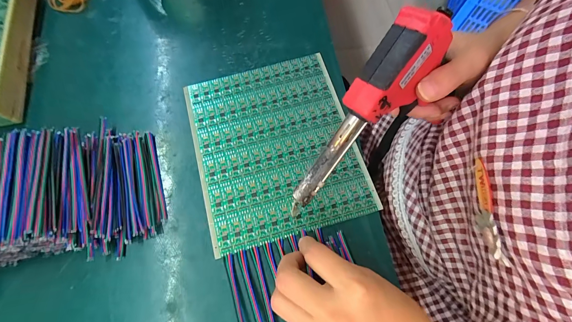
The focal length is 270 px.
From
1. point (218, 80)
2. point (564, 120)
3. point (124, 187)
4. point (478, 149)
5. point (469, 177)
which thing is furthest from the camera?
point (218, 80)

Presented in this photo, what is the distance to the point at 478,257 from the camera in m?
0.234

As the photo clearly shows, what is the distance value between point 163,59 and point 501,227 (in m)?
0.367

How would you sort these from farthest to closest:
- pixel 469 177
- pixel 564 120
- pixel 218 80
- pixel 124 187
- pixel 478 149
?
pixel 218 80
pixel 124 187
pixel 469 177
pixel 478 149
pixel 564 120

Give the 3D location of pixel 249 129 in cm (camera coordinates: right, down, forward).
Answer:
(-4.0, -3.4, 29.6)

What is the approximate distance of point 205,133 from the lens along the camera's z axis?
0.968 ft

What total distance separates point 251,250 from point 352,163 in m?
0.133

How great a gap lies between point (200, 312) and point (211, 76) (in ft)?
0.811

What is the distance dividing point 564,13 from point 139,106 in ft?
1.207

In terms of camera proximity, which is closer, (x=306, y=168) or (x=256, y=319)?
(x=256, y=319)

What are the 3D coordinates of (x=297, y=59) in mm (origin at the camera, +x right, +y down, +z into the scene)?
(13, -121, 324)

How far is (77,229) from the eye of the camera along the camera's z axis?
23.3cm

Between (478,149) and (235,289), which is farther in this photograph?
(235,289)

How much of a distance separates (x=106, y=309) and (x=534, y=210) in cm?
32.6

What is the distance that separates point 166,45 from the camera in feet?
1.099

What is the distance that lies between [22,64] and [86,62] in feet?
0.204

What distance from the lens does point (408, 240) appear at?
33.2 cm

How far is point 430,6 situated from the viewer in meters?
1.516

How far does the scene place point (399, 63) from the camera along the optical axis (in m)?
0.188

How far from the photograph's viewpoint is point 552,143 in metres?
0.162

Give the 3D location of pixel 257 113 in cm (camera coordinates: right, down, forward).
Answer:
(-3.1, -5.3, 30.3)

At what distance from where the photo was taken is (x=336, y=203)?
0.268 meters

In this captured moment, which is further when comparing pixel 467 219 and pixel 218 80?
pixel 218 80
